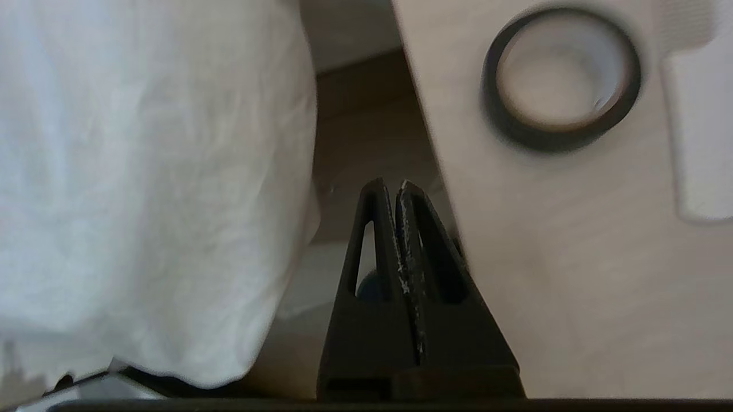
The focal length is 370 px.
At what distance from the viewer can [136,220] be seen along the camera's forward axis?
17.3 centimetres

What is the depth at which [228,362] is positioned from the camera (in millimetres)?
221

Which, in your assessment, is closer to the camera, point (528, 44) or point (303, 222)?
point (528, 44)

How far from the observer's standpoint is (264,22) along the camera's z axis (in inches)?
6.90

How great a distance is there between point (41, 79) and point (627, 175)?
24.5 centimetres

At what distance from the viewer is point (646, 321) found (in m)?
0.160

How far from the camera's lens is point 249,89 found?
176 mm

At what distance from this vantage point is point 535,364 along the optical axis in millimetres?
168

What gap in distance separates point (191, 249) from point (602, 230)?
0.197 meters

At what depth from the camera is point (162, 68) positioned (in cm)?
15.0

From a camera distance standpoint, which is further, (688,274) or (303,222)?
(303,222)

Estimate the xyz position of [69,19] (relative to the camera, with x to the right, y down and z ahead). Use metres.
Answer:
(-0.110, -0.069, 0.134)

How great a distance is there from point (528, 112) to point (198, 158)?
0.154 m

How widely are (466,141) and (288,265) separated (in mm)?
122

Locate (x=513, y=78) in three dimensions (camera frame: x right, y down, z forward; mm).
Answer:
(67, -60, 169)

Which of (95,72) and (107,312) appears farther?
(107,312)

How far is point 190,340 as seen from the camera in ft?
0.698

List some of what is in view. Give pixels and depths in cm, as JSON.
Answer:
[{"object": "hanging duvet", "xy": [143, 171], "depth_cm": 16.4}]
